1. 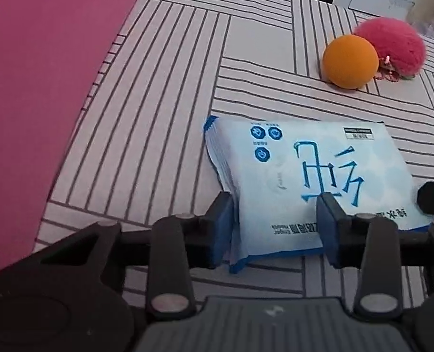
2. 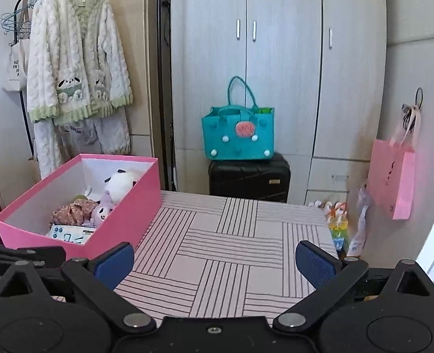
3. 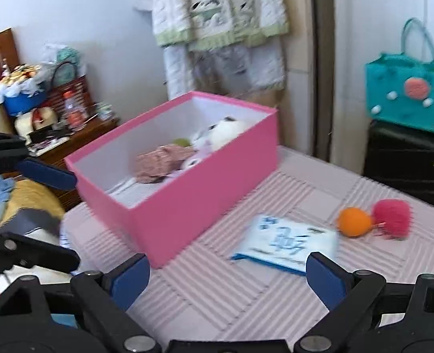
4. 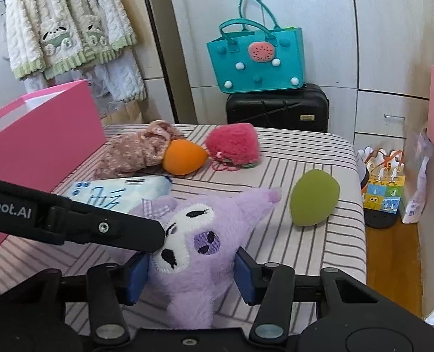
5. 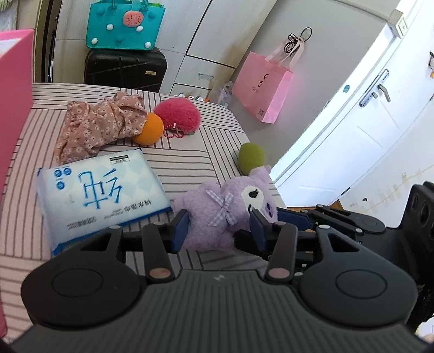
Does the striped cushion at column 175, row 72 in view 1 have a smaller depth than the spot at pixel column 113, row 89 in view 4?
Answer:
Yes.
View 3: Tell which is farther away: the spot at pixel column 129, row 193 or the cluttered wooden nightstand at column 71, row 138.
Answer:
The cluttered wooden nightstand at column 71, row 138.
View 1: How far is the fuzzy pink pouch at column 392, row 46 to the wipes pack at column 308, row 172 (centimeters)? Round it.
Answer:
16 centimetres.
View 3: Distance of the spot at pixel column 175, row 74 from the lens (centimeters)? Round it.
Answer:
113 centimetres.
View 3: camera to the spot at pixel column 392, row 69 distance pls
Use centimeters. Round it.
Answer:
77 centimetres.
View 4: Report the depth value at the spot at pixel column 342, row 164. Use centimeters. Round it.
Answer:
29 centimetres.
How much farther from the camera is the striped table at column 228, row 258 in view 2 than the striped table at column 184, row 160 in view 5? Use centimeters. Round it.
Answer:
17 centimetres.
